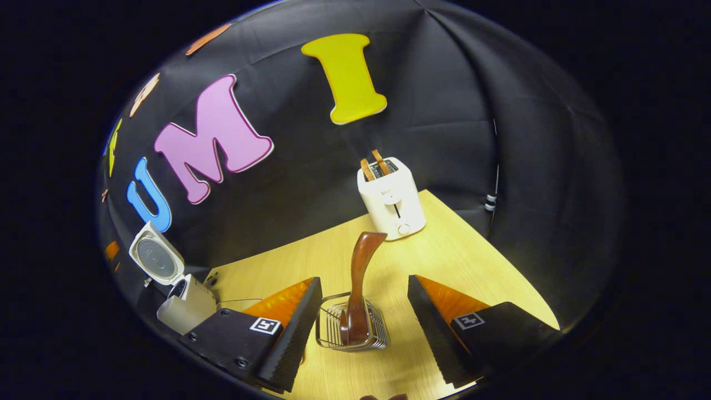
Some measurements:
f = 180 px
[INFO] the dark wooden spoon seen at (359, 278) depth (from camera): 0.185m
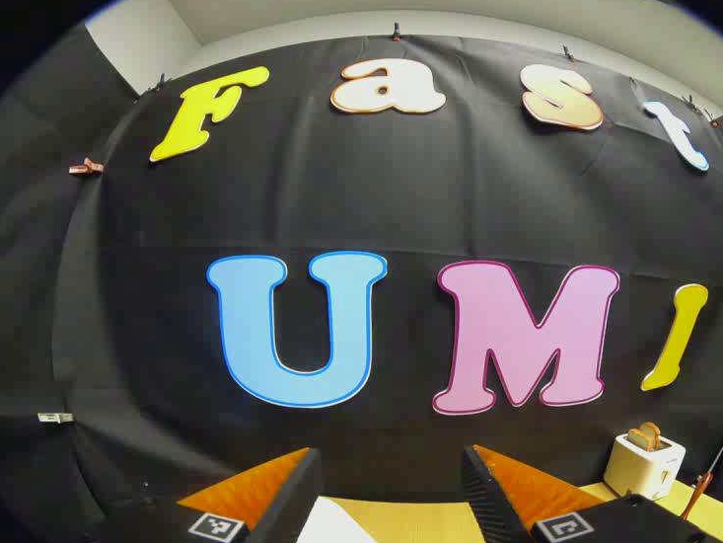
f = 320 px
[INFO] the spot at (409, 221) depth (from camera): 0.536m
